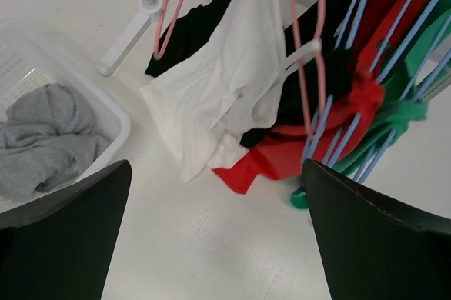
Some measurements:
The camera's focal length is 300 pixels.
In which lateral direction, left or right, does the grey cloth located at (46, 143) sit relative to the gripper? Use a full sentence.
To grasp the grey cloth, the jaws have to slide left.
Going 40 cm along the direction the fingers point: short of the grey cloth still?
no
